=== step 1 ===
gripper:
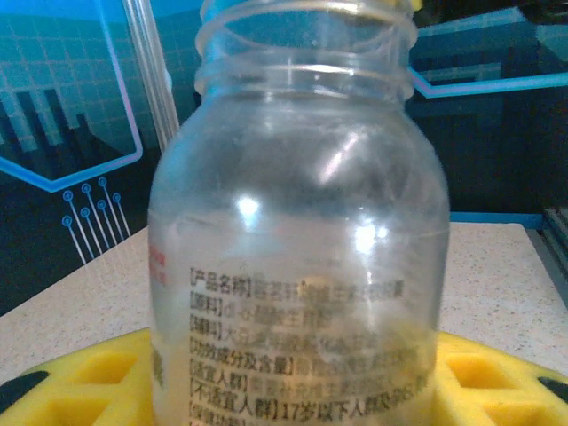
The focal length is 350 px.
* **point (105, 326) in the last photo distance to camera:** 441 mm
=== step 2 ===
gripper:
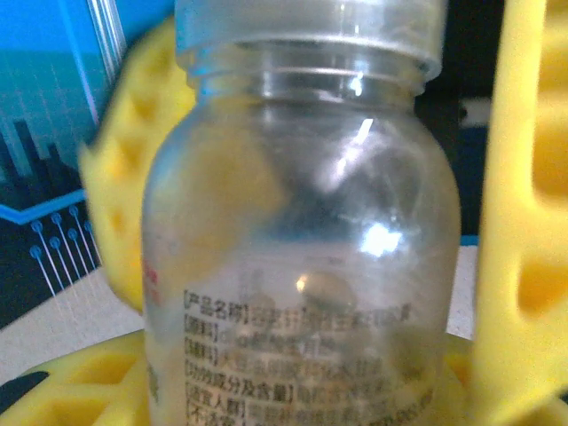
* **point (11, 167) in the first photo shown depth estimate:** 505 mm
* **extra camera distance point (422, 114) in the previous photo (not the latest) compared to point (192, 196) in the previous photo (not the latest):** 537 mm
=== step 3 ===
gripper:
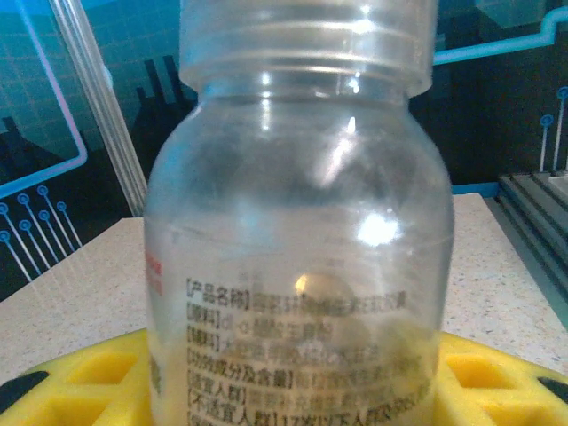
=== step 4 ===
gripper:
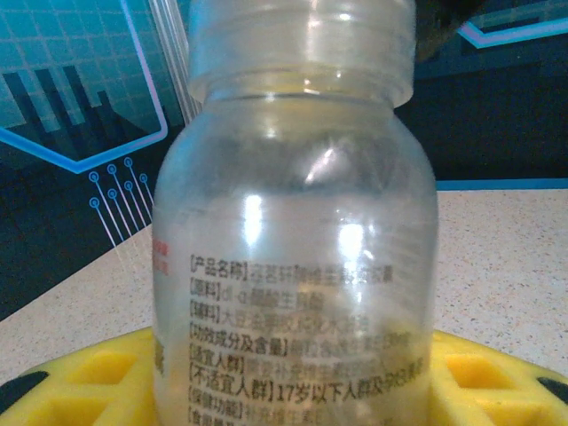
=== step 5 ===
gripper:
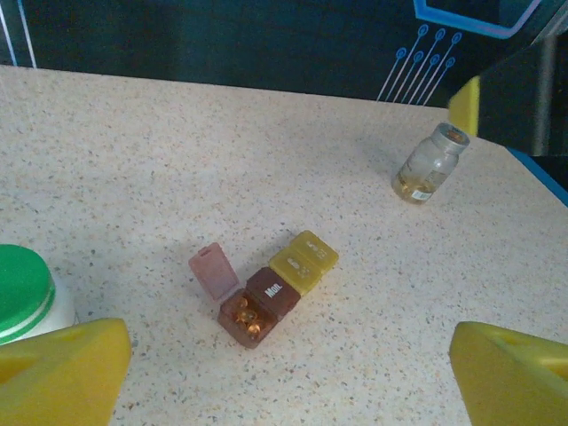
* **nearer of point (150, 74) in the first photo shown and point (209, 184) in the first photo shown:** point (209, 184) in the first photo shown
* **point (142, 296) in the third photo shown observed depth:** 457 mm
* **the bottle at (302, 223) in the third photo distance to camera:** 47 mm
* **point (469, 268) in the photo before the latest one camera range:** 366 mm
